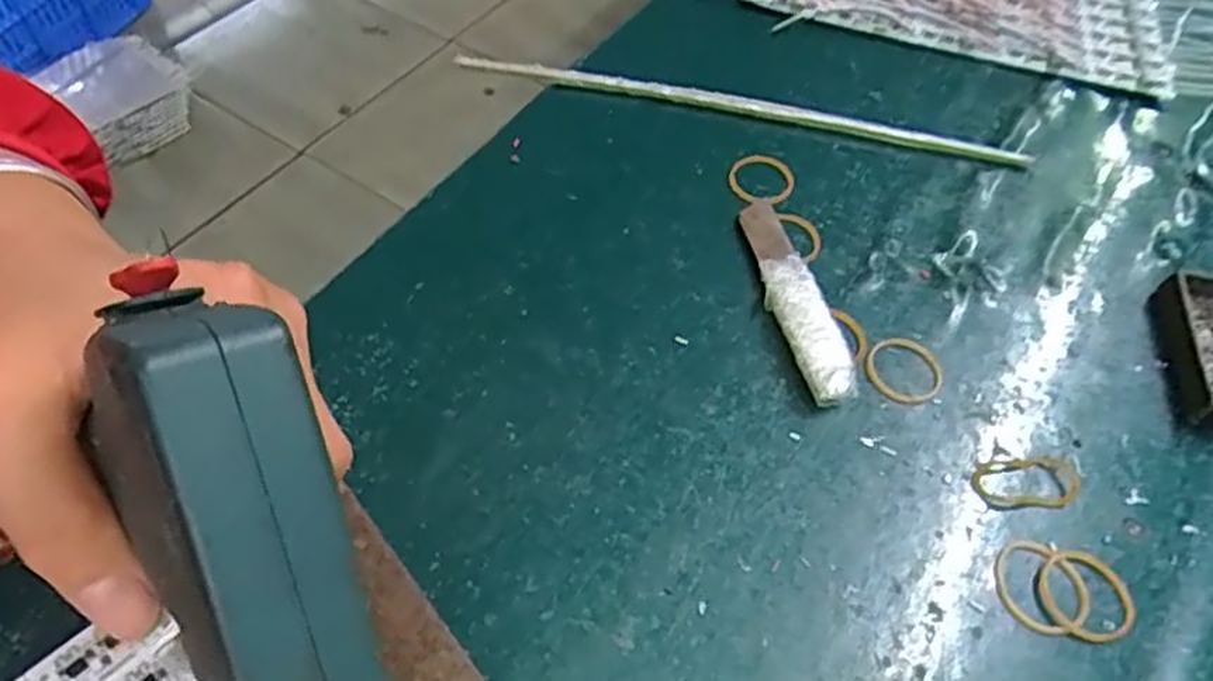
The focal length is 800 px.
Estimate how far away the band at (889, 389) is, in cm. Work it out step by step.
Opposite edges: (864, 371), (942, 371)
Physical size ~ 3.0 cm
Size in pixels = 942 - 864 = 78 px
Depth = focal length * physical size / size in pixels = 800 * 3.0 / 78 = 30.8 cm
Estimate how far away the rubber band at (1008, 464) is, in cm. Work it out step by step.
Opposite edges: (970, 482), (1080, 482)
Physical size ~ 3.9 cm
Size in pixels = 1080 - 970 = 110 px
Depth = focal length * physical size / size in pixels = 800 * 3.9 / 110 = 28.4 cm
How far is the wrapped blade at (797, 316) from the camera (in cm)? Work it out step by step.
Opposite edges: (746, 205), (844, 401)
Physical size ~ 8.7 cm
Size in pixels = sqrt((844 - 746)**2 + (401 - 205)**2) = 219 px
Depth = focal length * physical size / size in pixels = 800 * 8.7 / 219 = 31.8 cm
